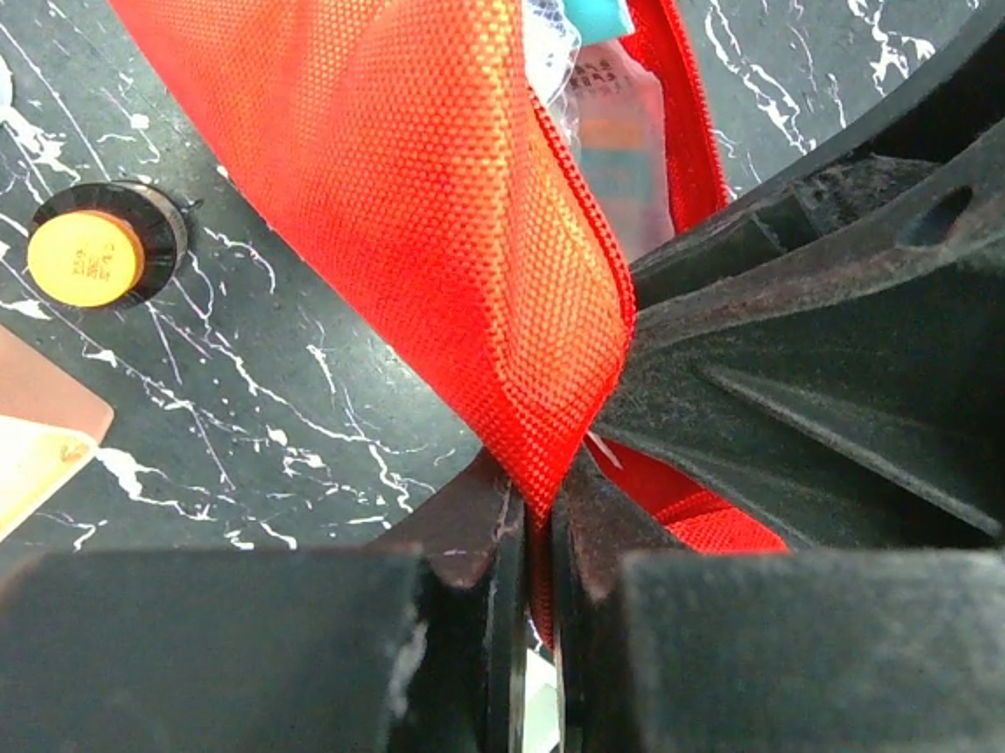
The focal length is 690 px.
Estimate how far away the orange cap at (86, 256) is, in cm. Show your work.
True span ≈ 2.9 cm
Edge pixels: (86, 211), (86, 307)
Span in pixels = 307 - 211 = 96 px
Depth = focal length * true span / span in pixels = 690 * 2.9 / 96 = 20.8 cm
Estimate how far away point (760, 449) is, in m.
0.119
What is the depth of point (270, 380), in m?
0.330
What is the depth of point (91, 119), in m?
0.279
